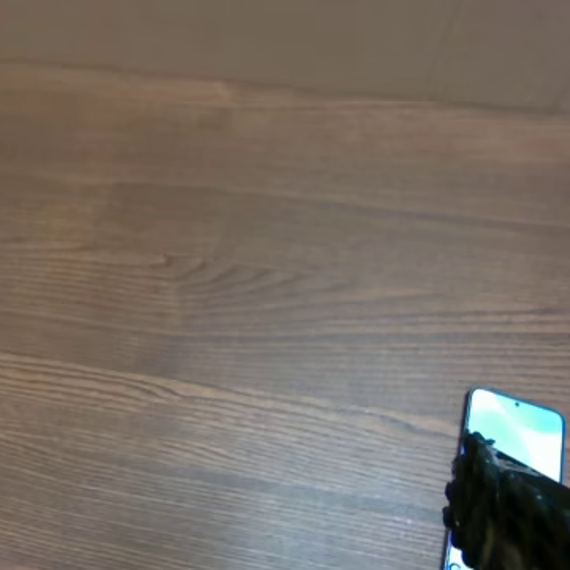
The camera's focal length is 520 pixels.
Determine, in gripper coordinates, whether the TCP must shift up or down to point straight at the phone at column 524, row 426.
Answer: down
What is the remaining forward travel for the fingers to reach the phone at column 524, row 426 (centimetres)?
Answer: 25.2
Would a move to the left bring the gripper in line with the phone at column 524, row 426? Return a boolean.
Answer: False
